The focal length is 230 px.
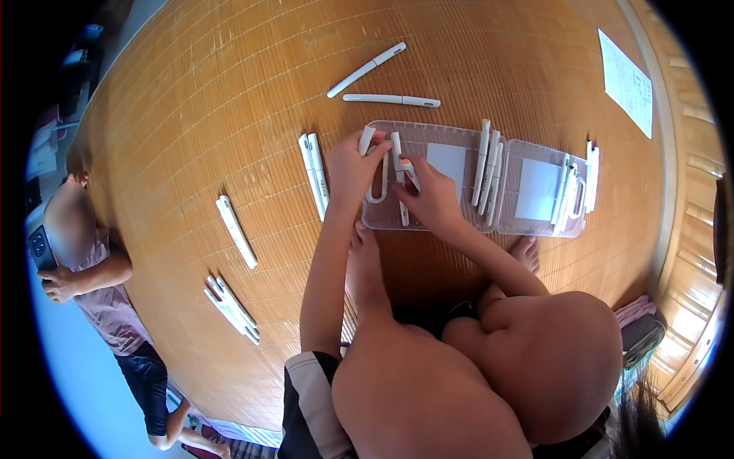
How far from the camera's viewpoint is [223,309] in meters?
0.410

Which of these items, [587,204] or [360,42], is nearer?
[360,42]

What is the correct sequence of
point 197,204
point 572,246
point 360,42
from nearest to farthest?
point 360,42, point 197,204, point 572,246

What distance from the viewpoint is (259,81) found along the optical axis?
265 mm

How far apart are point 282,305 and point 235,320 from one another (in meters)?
0.145

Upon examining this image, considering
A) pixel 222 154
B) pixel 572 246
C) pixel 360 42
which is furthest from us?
pixel 572 246

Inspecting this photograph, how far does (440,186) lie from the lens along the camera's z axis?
0.266m

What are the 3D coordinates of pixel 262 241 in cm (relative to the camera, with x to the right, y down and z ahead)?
(-19.1, 1.5, 36.0)

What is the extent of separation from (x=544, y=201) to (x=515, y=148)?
0.370 feet

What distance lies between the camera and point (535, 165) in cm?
31.7

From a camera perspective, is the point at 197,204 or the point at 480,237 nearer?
the point at 480,237

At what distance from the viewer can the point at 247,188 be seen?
32.6 centimetres

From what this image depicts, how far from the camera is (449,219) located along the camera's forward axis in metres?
0.273

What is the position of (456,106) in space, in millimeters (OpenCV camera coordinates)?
(119, -186, 295)

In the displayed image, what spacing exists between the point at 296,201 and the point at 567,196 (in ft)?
1.529

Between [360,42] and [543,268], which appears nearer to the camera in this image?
[360,42]

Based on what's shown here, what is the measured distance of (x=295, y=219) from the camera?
0.349 metres

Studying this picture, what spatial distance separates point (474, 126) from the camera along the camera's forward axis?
30.5cm

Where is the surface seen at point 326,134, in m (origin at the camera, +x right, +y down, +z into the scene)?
(-0.071, -0.140, 0.309)

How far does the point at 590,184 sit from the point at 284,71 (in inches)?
23.06

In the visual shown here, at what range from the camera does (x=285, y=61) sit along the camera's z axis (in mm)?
259

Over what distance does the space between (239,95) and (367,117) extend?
207mm

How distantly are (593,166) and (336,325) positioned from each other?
545mm
